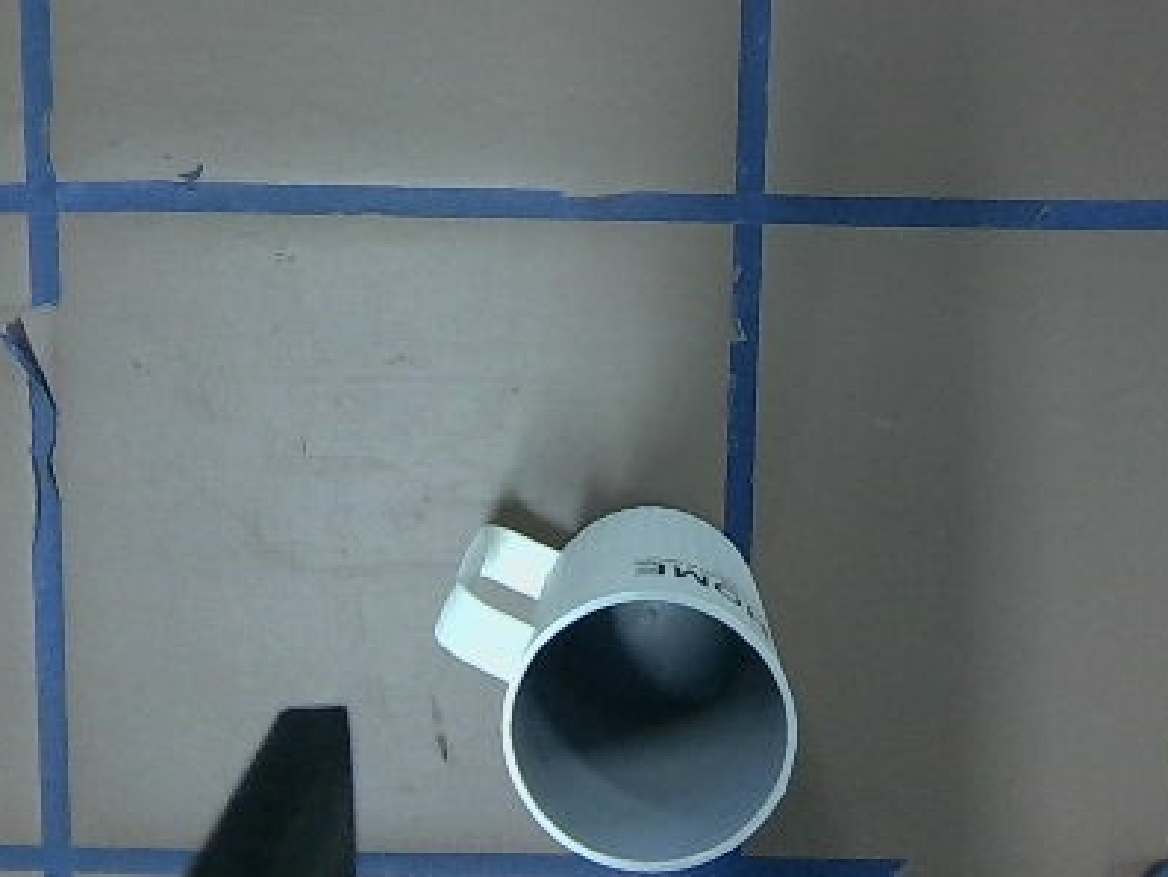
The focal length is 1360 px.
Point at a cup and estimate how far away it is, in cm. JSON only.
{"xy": [648, 716], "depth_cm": 47.0}
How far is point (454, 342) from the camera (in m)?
0.47
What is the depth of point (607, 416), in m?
0.47
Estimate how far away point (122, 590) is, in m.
0.48
